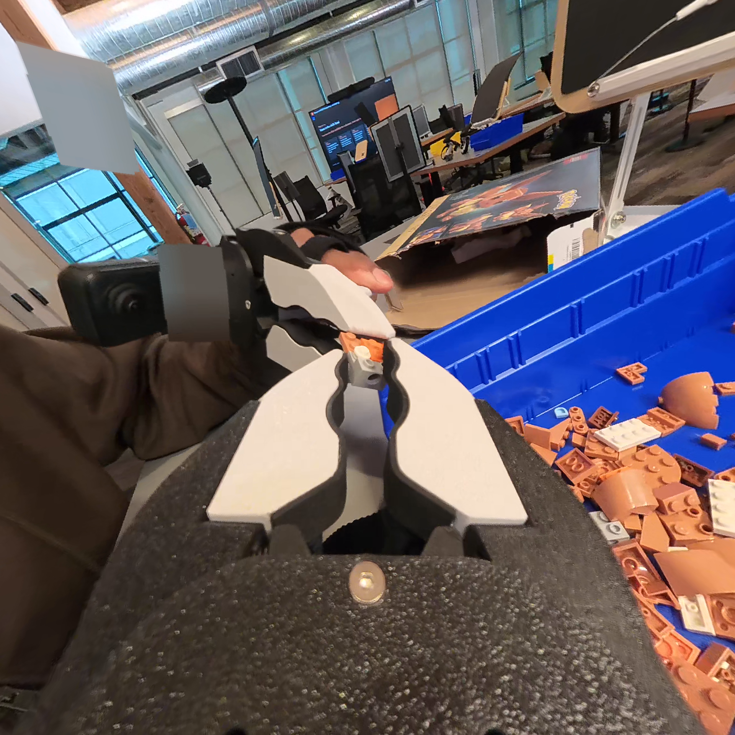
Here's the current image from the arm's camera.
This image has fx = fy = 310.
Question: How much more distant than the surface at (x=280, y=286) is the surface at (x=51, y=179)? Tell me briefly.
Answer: Around 421.0 cm deeper.

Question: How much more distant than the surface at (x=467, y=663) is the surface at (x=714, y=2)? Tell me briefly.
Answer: Around 20.7 cm deeper.

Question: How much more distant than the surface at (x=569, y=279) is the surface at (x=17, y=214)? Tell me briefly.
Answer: Around 284.5 cm deeper.

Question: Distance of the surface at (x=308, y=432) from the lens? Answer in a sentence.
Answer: That's 8.3 cm.

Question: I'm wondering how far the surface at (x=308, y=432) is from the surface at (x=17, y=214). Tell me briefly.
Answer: Looks like 477.6 cm.

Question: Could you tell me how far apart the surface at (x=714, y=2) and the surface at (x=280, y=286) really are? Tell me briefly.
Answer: Somewhere around 41.9 cm.

